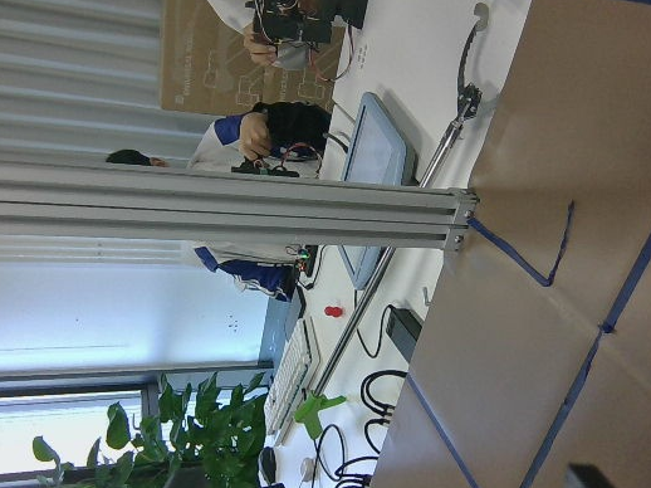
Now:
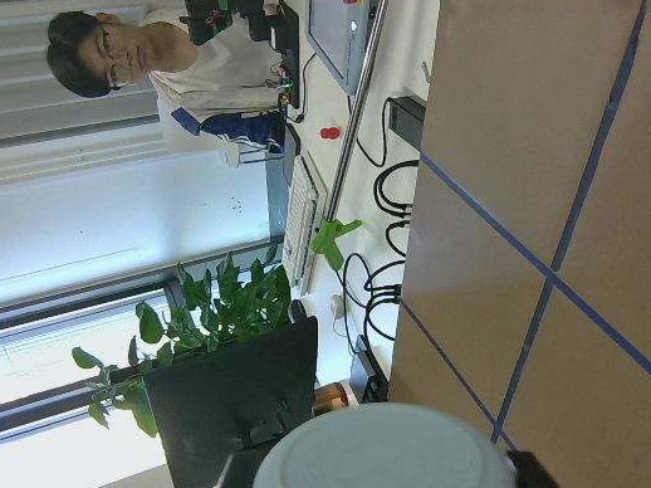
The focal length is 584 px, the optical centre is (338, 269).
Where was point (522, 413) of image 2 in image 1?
out of view
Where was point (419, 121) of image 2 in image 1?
[413, 338]
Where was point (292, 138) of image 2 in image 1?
[299, 300]
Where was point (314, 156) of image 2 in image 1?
[316, 325]
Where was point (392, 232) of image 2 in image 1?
[371, 426]
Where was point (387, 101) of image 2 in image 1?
[388, 307]
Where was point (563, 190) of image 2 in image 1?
[520, 460]
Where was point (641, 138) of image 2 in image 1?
[585, 445]
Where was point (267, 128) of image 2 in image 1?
[277, 279]
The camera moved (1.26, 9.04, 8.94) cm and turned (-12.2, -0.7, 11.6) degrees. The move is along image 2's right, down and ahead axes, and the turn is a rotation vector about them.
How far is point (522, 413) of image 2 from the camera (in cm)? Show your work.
Match in image 1: out of view, so can't triangulate
Depth by eye ≈ 64.6 cm
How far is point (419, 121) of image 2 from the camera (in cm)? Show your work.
Match in image 1: (413, 338)
Lens distortion: small
Without the rotation = (413, 338) rotated by (12.2, 0.7, -11.6) degrees = (420, 197)
Parallax in y = 197 - 121 = 76 px
Pixels from centre = 197 - 269 = -72 px
Depth = (focal length * move down - pixels from centre * move ahead) / parallax = (584 * 9.04 - (-72) * 8.94) / 76 = (5279.36 - (-643.68)) / 76 = 5923.04 / 76 = 77.9 cm
